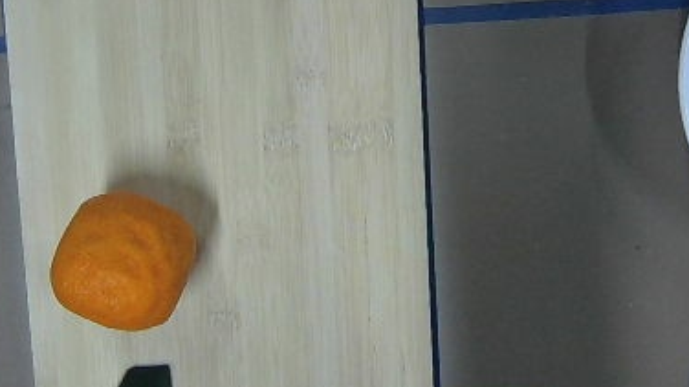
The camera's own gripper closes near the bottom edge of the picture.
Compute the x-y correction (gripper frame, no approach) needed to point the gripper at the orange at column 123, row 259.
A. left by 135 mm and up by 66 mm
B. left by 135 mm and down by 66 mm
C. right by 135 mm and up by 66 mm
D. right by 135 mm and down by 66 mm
B. left by 135 mm and down by 66 mm
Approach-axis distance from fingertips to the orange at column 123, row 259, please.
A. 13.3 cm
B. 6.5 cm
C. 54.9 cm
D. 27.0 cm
D. 27.0 cm
